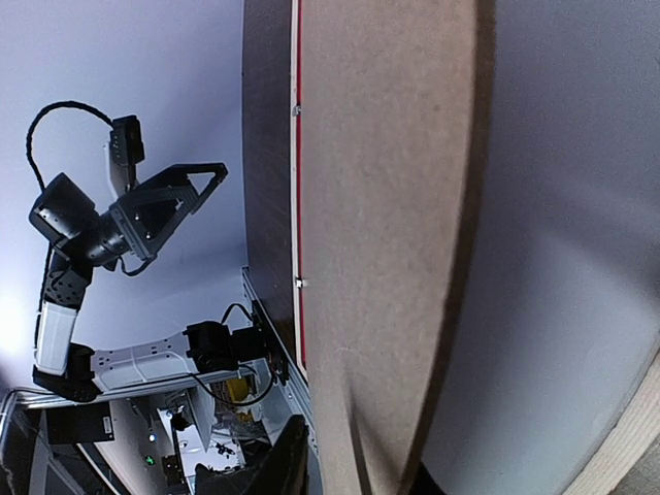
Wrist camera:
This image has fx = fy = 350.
Relative to the camera, the surface at 168,21 sits at a depth of 517 mm.
The camera is separated from the surface at 213,274 by 750 mm.
From where the picture was taken, the surface at 106,433 is about 778 mm away.
Of the surface at 285,102 and the surface at 576,240, the more distant from the viewpoint is the surface at 285,102.
Between the surface at 595,140 and the surface at 505,437, the lens is nearest to the surface at 595,140.
In the real scene, the surface at 168,21 and the surface at 106,433 are separated by 1078 mm, point to point.
The estimated distance from the surface at 595,140 to the surface at 505,437 is 149 mm.
